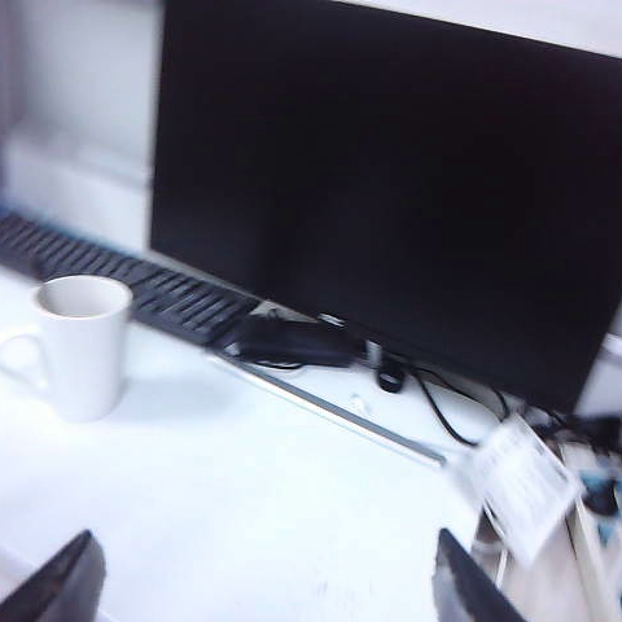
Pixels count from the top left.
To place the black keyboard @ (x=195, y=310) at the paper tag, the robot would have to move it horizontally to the right in the image.
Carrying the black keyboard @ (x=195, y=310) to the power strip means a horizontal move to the right in the frame.
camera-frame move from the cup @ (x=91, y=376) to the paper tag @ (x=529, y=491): 42.9 centimeters right, 12.5 centimeters down and 5.7 centimeters forward
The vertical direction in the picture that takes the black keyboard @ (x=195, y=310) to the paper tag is down.
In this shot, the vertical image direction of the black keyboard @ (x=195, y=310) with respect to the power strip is up.
